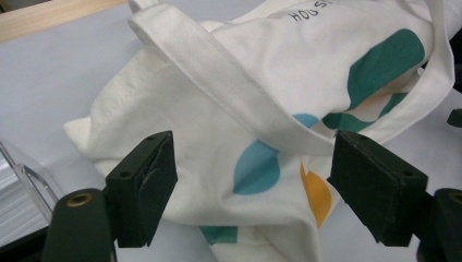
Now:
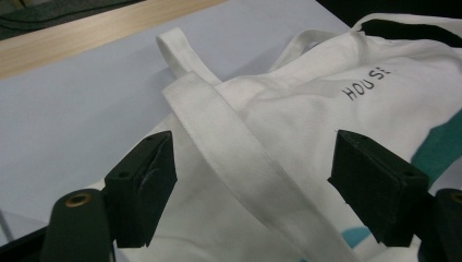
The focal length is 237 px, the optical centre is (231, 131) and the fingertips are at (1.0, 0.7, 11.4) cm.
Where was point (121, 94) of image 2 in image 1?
[99, 59]
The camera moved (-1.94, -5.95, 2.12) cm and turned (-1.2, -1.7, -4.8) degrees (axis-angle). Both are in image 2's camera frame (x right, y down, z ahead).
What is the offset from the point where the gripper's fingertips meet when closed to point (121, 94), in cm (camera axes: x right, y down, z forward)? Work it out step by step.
Match in image 1: (99, 59)
Lens distortion: small
Corrected for the turn = (99, 59) rotated by (1.2, 1.7, 4.8) degrees = (114, 44)
Disparity in y = 44 - 94 = -50 px
Pixels from centre = 44 - 131 = -87 px
Depth = (focal length * move down - pixels from centre * move ahead) / disparity = (237 * (-5.95) - (-87) * 2.12) / (-50) = (-1410.15 - (-184.44)) / (-50) = -1225.71 / (-50) = 24.5 cm
Right of the camera = (x - centre x) * depth / focal length = (121 - 231) * 24.5 / 237 = -11.4 cm
Down from the camera = (y - centre y) * depth / focal length = (94 - 131) * 24.5 / 237 = -3.8 cm
From the fingertips = (right, down, depth) - fingertips = (-11.4, -3.8, 24.5) - (1.0, 0.7, 11.4) = (-12.4, -4.5, 13.1) cm
If I closed now, would that point be between the fingertips? no
